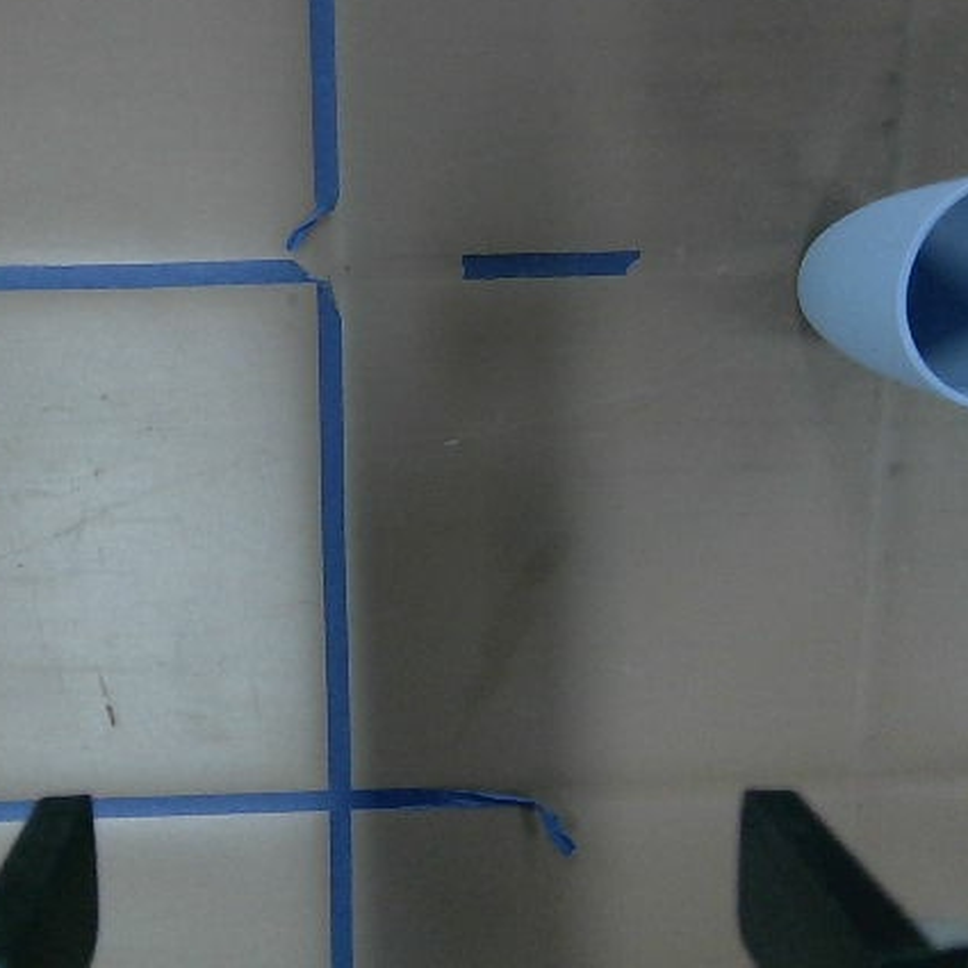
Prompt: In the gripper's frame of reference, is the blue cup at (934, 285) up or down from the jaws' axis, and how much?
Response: 8.6 cm up

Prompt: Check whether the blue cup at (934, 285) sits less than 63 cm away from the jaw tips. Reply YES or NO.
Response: YES

